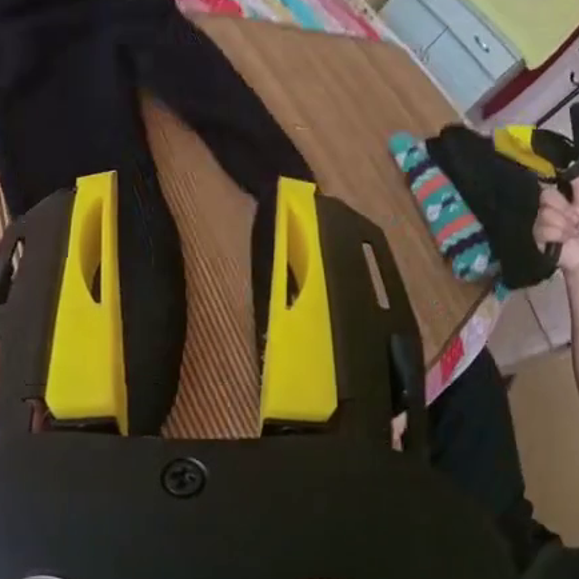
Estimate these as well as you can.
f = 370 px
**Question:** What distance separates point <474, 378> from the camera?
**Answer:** That's 71.0 centimetres.

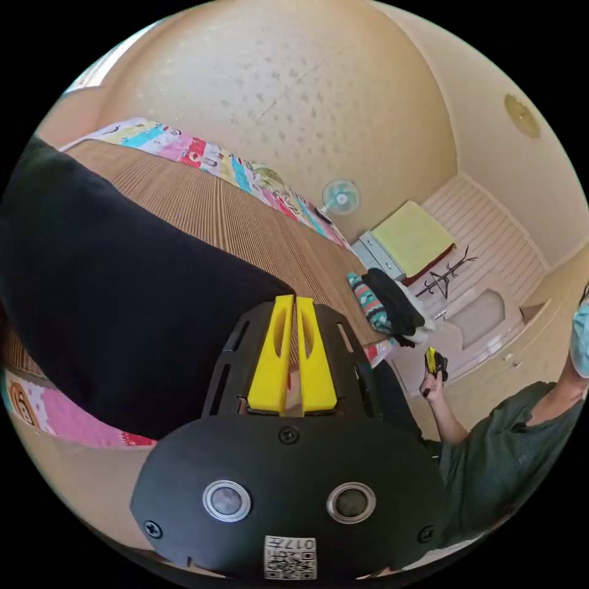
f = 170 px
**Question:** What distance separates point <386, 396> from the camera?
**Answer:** That's 52.9 centimetres.

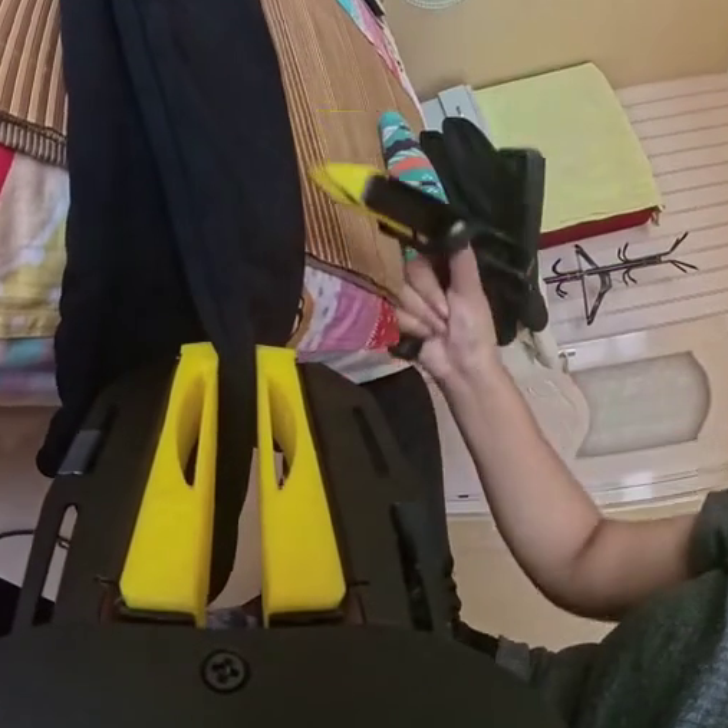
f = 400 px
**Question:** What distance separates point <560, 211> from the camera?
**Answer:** That's 199.7 centimetres.

